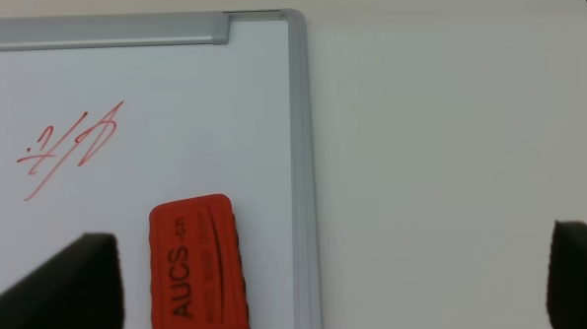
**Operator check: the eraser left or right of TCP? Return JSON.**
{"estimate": "left"}

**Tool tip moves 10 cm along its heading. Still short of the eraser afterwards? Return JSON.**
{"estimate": true}

